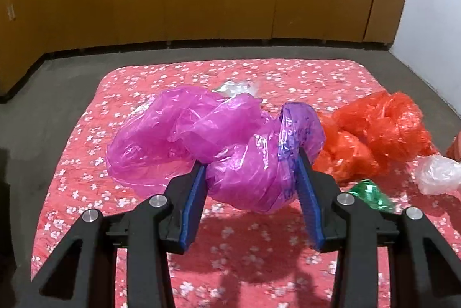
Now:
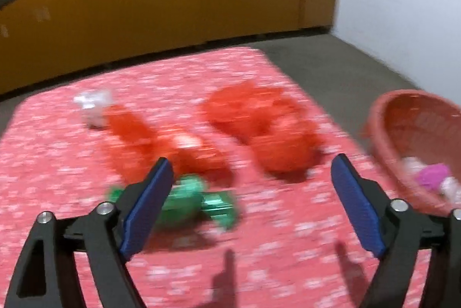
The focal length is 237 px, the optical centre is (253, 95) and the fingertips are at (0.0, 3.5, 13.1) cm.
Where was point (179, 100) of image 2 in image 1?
[314, 105]
